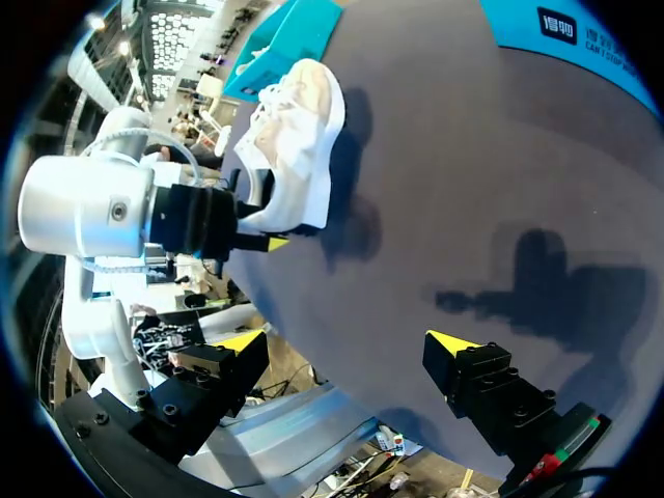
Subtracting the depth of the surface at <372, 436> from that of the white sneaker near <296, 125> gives -40cm.
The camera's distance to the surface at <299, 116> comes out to 22cm.
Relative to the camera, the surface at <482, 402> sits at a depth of 5cm.
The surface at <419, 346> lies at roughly 27cm from the camera.
